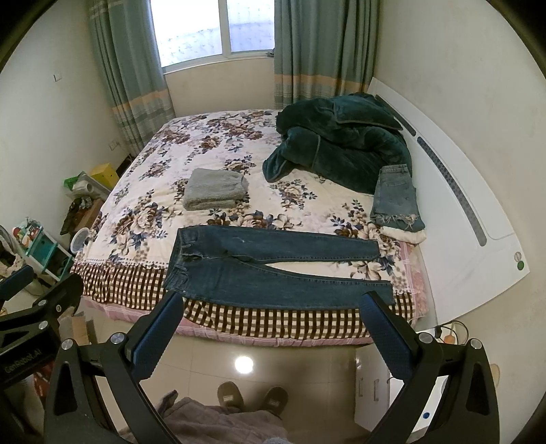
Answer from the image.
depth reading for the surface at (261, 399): 82 centimeters.
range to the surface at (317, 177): 111 centimeters.
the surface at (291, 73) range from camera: 148 centimeters.
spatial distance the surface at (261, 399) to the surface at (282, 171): 122 centimeters.
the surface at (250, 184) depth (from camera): 110 centimeters.
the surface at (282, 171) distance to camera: 110 centimeters.
